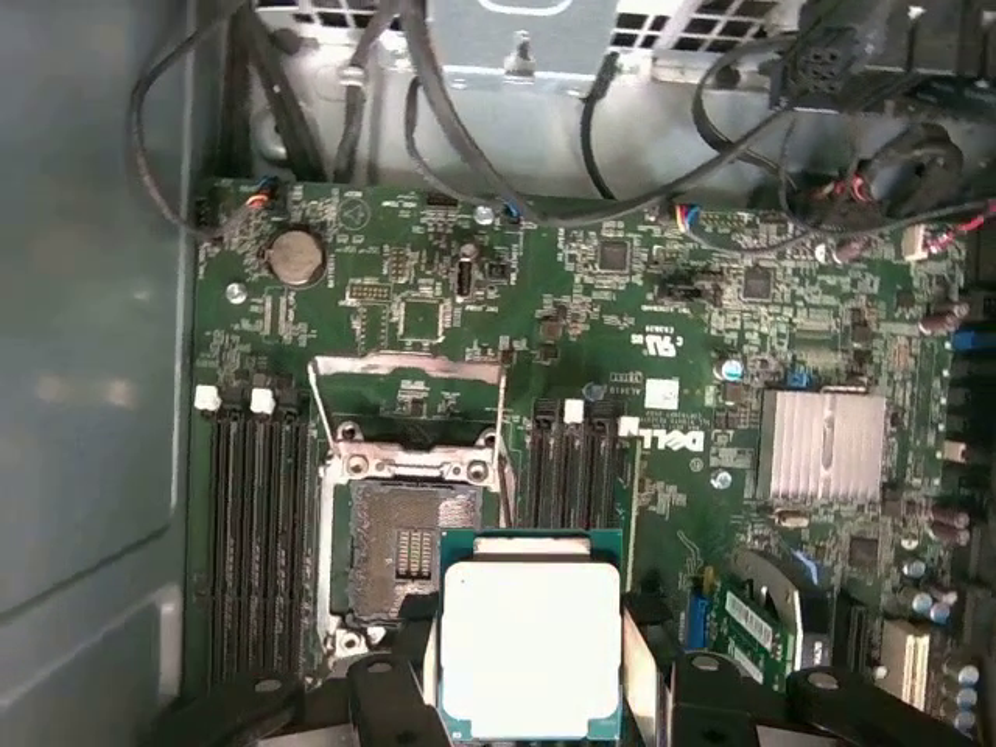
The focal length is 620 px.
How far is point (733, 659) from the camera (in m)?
0.214
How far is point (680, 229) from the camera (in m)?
0.228
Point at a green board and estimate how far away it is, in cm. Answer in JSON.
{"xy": [631, 333], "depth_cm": 24.7}
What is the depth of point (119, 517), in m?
0.203
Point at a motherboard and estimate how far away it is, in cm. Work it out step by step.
Location: (424, 364)
Endpoints: (192, 436), (946, 457)
Apparent size = sqrt((946 - 192)^2 + (457 - 436)^2) = 754 px
Actual size ≈ 30.7 cm
Depth = focal length * actual size / apparent size = 620 * 30.7 / 754 = 25.2 cm
